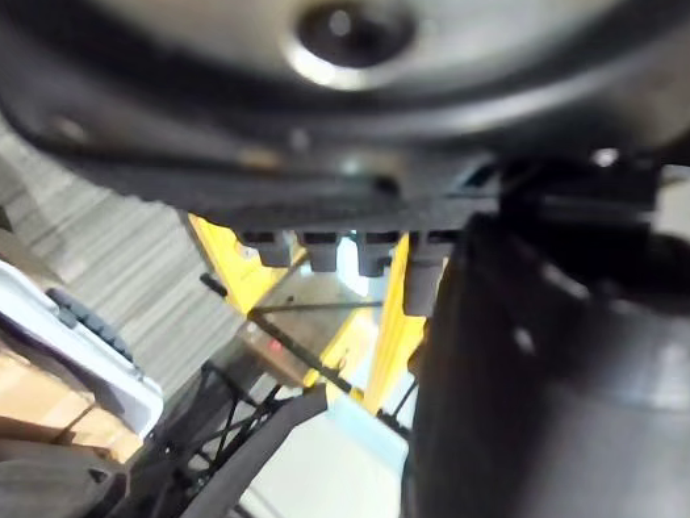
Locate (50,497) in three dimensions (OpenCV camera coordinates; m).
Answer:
(-0.309, 0.251, 0.396)

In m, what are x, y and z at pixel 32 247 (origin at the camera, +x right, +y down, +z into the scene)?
(-0.678, -0.021, 0.872)

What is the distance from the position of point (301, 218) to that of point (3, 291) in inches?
13.89

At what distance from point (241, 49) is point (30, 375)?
0.418 metres

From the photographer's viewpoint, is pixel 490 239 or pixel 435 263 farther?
pixel 435 263

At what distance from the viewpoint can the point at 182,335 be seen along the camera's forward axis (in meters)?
1.549

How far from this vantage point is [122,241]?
3.503 feet

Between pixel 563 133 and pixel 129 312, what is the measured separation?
139.1 centimetres

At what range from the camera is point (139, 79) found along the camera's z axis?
1.90 inches

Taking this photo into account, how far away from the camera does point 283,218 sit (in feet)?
0.246

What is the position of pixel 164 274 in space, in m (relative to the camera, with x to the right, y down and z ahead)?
(-0.578, 0.055, 1.275)

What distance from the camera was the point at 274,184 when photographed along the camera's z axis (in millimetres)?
59

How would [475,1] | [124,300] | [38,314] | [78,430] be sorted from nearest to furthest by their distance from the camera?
[475,1] < [38,314] < [78,430] < [124,300]

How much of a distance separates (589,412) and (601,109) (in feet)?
0.117

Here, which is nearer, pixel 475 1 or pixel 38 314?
pixel 475 1

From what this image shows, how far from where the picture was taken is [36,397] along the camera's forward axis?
0.357 meters

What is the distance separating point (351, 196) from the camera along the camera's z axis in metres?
0.062

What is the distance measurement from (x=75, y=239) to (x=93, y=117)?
1.082 m

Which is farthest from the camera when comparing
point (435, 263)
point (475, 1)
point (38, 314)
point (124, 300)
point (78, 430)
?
point (124, 300)

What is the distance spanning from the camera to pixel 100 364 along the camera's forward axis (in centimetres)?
43.7

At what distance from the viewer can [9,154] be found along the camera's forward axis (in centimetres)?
75.1

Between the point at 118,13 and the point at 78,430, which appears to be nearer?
the point at 118,13

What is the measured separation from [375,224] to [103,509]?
618mm
